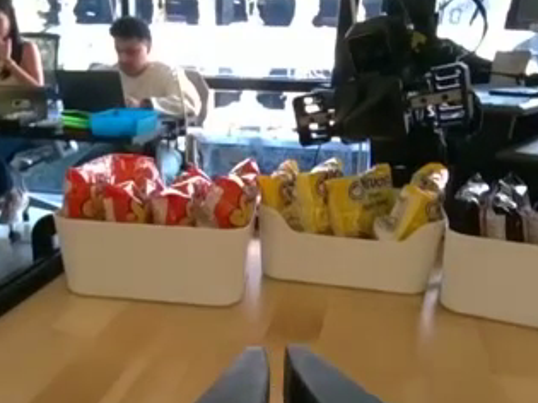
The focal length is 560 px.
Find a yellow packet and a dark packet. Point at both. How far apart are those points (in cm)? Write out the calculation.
Yellow packet: at (361, 195), depth: about 56.8 cm
Dark packet: at (463, 205), depth: about 53.5 cm
Gap across the image: about 9.3 cm
Depth gap = 56.8 - 53.5 = 3.3 cm
Straight-line distance = sqrt(gap across the image^2 + depth gap^2) = sqrt(9.3^2 + 3.3^2) = 9.9 cm
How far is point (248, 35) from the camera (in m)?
2.87
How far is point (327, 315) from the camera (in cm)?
54.3
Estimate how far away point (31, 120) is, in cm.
216.4
